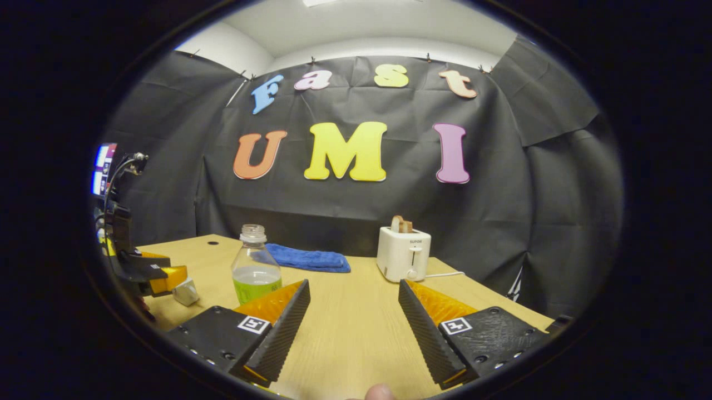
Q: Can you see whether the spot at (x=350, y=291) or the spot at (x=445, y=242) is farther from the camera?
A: The spot at (x=445, y=242)
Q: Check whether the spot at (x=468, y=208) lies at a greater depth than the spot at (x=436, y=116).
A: No
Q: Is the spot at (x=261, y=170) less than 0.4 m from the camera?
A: No
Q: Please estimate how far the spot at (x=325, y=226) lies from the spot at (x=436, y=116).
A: Approximately 0.784 m
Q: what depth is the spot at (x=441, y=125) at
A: Approximately 0.655 m
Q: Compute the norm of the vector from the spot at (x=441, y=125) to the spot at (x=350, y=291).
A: Approximately 0.793 m
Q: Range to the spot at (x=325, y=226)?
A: Approximately 0.715 m
